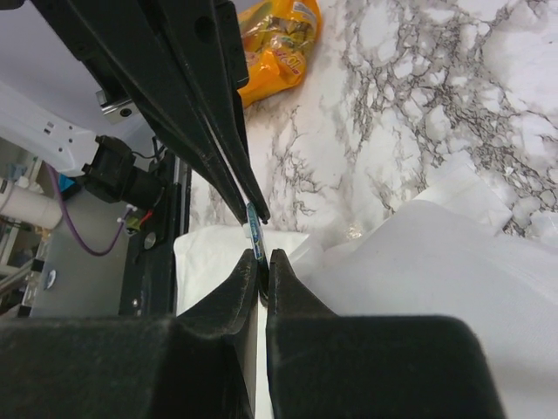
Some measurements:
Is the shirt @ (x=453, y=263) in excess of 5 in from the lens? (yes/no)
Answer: Yes.
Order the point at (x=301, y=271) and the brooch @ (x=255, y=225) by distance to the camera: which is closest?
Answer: The brooch @ (x=255, y=225).
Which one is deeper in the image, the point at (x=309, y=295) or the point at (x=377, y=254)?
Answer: The point at (x=377, y=254).
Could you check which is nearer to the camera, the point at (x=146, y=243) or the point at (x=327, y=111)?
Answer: The point at (x=327, y=111).
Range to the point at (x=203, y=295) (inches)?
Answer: Approximately 17.4 in.
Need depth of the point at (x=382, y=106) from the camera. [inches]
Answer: Approximately 15.0 in.
